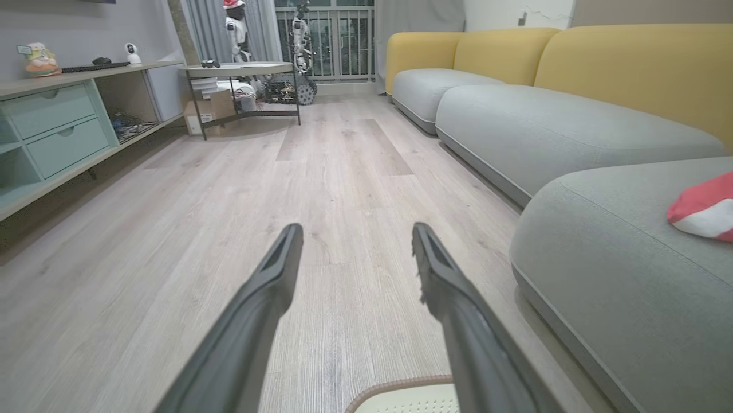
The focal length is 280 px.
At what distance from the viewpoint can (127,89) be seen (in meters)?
1.607

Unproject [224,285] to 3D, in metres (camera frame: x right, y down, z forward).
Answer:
(-0.395, 0.251, 0.781)

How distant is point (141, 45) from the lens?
201.9 cm

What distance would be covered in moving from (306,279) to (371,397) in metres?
0.441

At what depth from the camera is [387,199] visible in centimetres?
118.8

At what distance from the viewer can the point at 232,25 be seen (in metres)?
2.731

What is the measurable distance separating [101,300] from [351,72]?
355.8 centimetres

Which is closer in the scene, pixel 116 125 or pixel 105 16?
pixel 116 125

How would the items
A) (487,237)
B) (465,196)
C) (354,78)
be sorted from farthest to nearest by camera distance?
(354,78), (465,196), (487,237)

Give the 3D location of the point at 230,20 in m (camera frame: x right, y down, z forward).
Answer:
(-1.334, -1.752, 2.730)

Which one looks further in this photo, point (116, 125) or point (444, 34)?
point (444, 34)

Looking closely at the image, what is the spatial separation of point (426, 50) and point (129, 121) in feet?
7.938

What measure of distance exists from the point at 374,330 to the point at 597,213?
507mm

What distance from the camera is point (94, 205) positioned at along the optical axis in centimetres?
119.8

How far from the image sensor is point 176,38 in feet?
8.007

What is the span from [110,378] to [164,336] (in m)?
0.122

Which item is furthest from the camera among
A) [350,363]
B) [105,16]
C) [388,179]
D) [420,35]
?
[420,35]

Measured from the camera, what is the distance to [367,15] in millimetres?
3401

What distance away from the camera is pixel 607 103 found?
113.1 cm

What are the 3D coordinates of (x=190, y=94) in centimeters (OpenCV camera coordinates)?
(-122.4, -71.8, 193.9)

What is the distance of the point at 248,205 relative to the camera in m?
1.168

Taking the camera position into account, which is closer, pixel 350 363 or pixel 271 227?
pixel 350 363

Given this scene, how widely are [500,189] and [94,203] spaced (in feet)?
5.859
